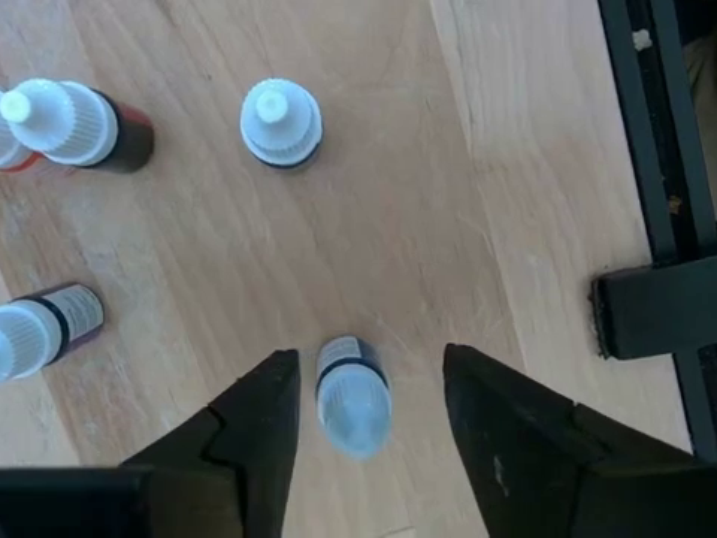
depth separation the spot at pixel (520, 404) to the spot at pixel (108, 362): 0.063 m
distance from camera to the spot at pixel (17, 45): 0.126 m
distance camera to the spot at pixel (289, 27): 0.132 m
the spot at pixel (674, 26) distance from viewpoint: 0.142 m
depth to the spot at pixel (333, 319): 0.144 m
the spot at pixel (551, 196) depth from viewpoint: 0.144 m
